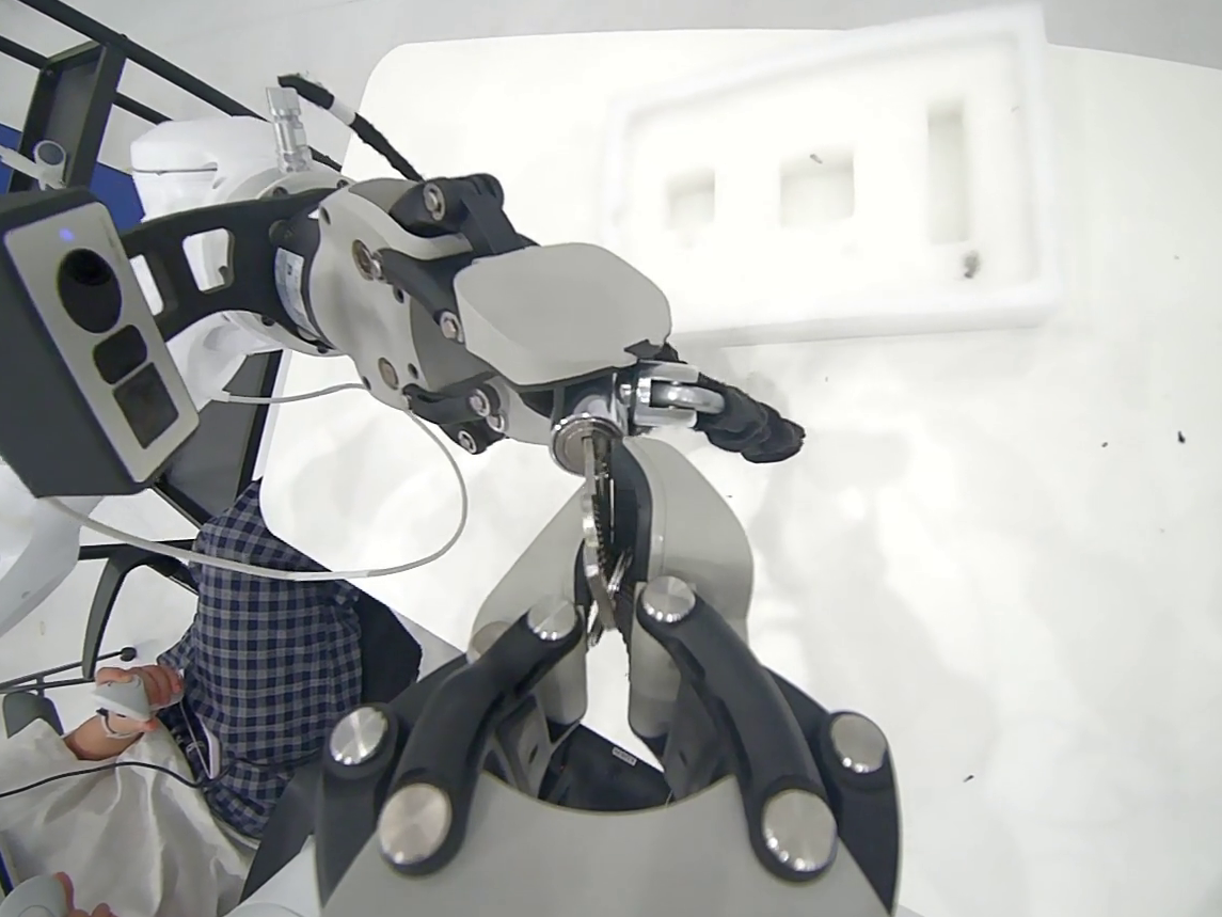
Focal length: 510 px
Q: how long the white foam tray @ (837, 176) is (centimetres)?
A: It's 30.9 cm long.
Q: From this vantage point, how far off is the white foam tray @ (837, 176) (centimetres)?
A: Around 35.1 cm.
